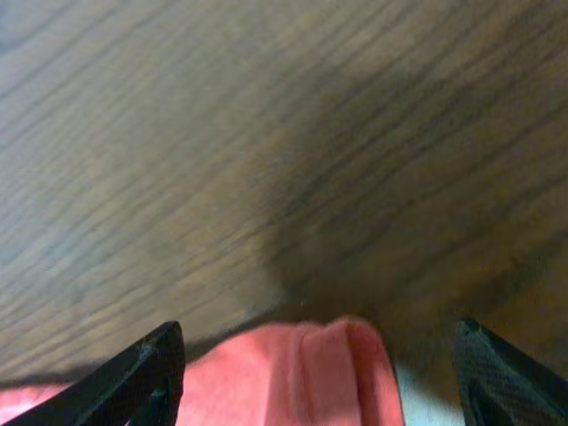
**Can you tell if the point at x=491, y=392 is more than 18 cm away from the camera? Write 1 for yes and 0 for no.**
0

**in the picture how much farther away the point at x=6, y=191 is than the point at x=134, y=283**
4.6 cm

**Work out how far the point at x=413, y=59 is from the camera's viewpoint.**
11.3 cm

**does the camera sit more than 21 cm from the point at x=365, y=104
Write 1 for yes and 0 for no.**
0

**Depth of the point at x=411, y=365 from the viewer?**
10.6 cm

